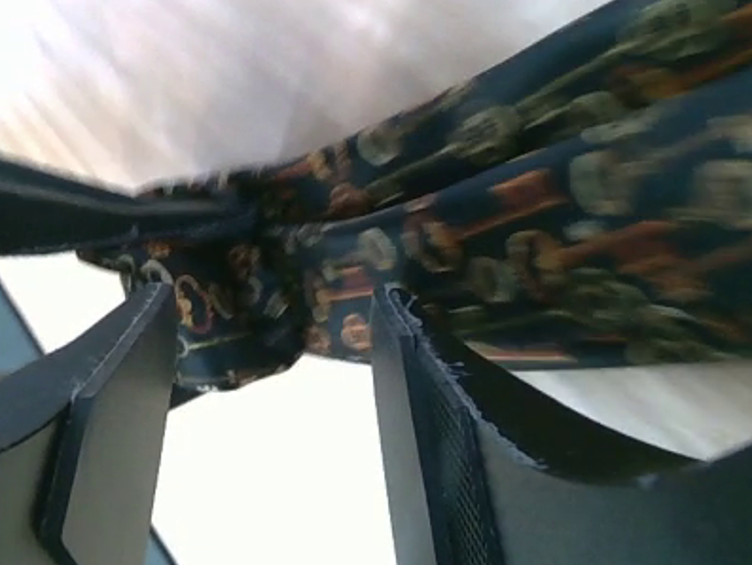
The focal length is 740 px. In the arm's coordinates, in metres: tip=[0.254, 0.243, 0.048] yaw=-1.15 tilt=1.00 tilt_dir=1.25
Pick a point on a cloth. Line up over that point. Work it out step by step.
Cloth: pixel (654, 188)
Going straight down, the gripper lands at: (358, 277)
Error right in the picture ≈ 0.061 m
Error up in the picture ≈ 0.032 m
Picture right, in the arm's axes = (cos(yaw), sin(yaw)) = (cos(-1.15), sin(-1.15)) = (0.408, -0.913)
Picture up, in the arm's axes = (-sin(yaw), cos(yaw)) = (0.913, 0.408)
Move = error right · picture right + error up · picture up = 0.061 · (0.408, -0.913) + 0.032 · (0.913, 0.408) = (0.054, -0.043) m
Target = tip + move = (0.254, 0.243) + (0.054, -0.043) = (0.308, 0.200) m
Length of the move = √(0.054² + (-0.043)²) = 0.069 m
Lined up to begin with (within 0.02 m)? 0.069 ≥ 0.02, so no
